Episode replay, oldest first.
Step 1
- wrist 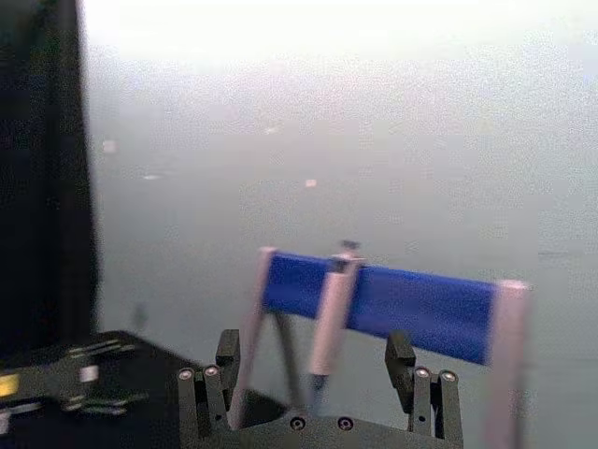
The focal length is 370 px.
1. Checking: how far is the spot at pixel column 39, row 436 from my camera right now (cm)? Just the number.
49.6
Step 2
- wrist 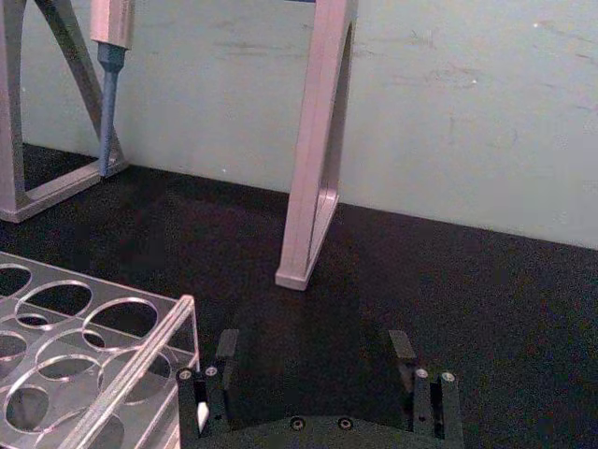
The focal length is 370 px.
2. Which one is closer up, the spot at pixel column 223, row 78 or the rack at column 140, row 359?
rack at column 140, row 359
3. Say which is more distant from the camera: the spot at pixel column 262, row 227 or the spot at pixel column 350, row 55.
spot at pixel column 262, row 227
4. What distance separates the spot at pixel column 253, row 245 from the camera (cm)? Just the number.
35.0
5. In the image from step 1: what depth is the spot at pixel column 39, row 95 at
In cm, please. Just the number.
89.3
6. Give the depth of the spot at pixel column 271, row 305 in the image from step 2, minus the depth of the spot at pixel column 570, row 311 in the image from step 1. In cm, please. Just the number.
-8.2
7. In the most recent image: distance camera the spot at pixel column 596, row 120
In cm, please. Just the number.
35.0
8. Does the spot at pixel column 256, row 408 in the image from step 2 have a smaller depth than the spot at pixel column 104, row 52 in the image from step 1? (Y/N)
Y
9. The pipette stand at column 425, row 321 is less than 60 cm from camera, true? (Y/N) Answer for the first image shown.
Y
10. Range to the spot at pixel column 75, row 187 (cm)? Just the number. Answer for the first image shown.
93.2
